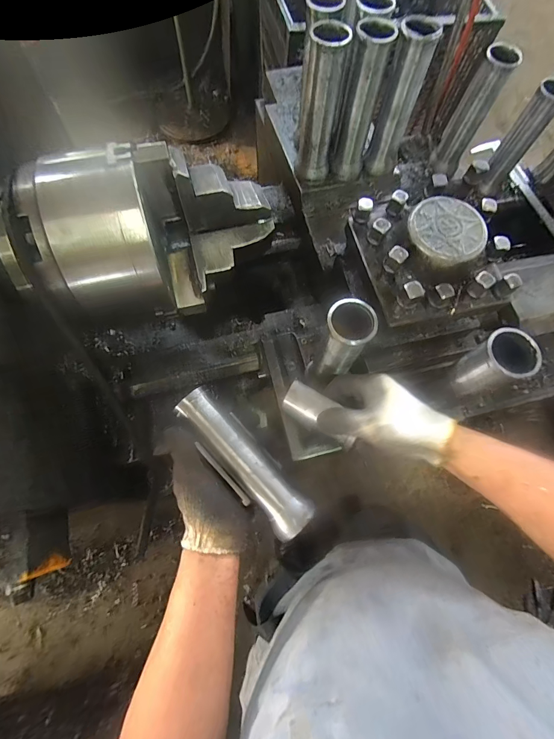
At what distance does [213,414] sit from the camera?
391 millimetres

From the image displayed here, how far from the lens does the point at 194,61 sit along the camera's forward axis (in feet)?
5.860

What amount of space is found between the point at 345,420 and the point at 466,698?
216 millimetres

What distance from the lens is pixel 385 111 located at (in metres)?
0.508

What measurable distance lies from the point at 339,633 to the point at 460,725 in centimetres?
11.4

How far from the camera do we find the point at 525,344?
339 mm

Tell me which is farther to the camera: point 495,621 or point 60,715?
point 60,715

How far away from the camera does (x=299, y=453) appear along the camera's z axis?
49.1 centimetres

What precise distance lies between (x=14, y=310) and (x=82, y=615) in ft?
3.941

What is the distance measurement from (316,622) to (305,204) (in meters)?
0.578

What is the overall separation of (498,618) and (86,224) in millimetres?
494

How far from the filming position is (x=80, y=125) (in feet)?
6.260

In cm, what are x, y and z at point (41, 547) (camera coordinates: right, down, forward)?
(-27.4, 20.6, 40.0)

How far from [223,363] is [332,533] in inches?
38.11

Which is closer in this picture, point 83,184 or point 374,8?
point 83,184

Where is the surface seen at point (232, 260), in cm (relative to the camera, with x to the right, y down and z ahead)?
(-5.6, -13.6, 43.0)

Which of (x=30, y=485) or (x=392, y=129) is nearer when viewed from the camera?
(x=30, y=485)

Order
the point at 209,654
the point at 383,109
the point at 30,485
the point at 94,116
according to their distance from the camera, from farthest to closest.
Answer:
the point at 94,116 → the point at 383,109 → the point at 30,485 → the point at 209,654

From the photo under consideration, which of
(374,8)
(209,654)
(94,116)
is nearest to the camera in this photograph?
(209,654)

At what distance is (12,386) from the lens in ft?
1.251

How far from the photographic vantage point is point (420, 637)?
0.836 feet

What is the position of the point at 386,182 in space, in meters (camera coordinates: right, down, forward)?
(0.193, -0.330, 0.606)

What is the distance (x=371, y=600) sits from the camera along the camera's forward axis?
311 millimetres
